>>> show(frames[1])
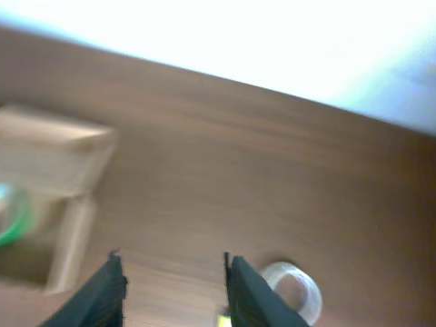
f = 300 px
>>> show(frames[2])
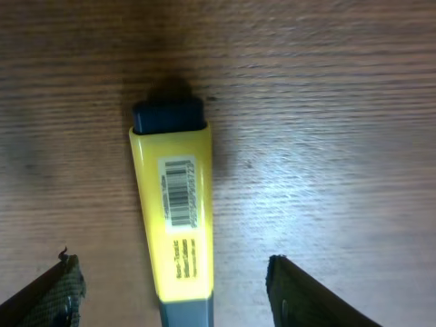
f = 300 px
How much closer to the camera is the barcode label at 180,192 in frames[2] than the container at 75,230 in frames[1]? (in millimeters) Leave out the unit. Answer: 321
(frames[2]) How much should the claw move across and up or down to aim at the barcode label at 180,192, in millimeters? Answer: right by 1, then up by 21
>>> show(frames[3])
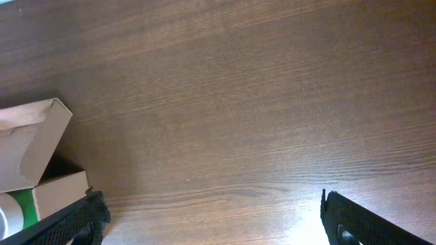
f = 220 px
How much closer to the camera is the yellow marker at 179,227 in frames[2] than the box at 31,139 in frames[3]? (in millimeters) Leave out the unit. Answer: 239
